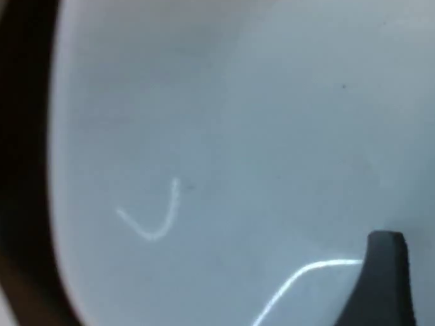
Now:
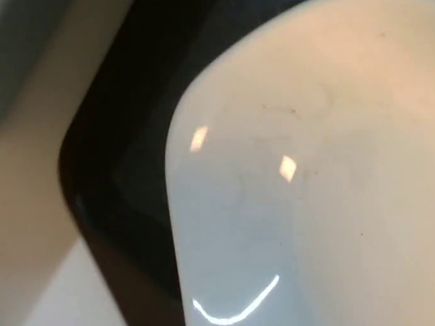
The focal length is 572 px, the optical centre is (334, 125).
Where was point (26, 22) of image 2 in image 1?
out of view
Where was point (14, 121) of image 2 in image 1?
out of view
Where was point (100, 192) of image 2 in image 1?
[18, 206]
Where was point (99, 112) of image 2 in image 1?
[2, 86]
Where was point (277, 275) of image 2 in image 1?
out of view
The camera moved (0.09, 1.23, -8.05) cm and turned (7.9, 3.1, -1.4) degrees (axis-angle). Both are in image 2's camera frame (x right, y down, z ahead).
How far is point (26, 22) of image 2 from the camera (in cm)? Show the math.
In image 1: out of view, so can't triangulate
Depth by eye ≈ 18.7 cm
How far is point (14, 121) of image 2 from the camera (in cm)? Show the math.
In image 1: out of view, so can't triangulate
Depth by eye ≈ 21.8 cm
